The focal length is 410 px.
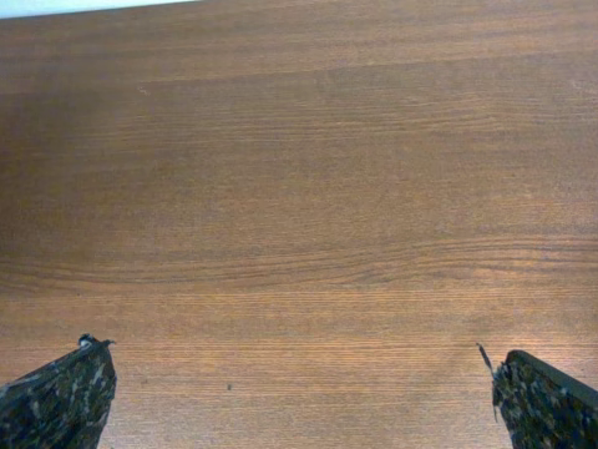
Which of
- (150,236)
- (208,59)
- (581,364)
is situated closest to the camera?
(581,364)

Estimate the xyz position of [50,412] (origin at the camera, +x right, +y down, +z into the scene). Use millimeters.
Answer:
(-44, 34, 73)

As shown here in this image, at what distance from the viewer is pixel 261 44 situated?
1.753ft

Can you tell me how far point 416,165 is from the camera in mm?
438

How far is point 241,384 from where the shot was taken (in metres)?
0.37

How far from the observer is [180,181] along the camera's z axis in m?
0.47

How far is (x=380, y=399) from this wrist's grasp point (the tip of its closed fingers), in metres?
0.29

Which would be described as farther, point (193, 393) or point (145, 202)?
point (145, 202)

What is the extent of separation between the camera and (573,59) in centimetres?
46.7

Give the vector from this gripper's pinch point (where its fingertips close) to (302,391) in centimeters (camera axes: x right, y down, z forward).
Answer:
(0.0, 11.7, 27.0)

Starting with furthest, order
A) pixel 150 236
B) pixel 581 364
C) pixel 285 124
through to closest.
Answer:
pixel 285 124
pixel 150 236
pixel 581 364

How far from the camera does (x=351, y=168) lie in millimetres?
445

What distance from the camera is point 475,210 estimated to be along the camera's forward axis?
410 mm

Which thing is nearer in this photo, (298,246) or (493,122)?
(298,246)

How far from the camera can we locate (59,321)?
0.42 m

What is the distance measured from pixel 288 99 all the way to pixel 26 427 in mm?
466

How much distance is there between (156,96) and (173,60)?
61 millimetres

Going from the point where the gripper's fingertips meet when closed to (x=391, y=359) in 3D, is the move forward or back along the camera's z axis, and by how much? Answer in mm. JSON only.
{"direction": "forward", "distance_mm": 270}

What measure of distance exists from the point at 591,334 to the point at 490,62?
323 millimetres

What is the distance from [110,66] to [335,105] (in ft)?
1.03

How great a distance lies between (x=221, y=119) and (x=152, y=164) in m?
0.10

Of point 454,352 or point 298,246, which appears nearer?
point 454,352

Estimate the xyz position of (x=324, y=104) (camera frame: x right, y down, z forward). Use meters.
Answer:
(0.031, -0.144, 0.484)

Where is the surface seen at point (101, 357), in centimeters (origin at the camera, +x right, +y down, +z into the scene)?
(-4.4, 3.0, 9.1)

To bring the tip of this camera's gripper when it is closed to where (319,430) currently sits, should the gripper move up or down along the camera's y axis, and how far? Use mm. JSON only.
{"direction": "down", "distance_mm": 146}

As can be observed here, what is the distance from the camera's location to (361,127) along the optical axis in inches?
18.31

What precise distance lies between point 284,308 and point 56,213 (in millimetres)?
289
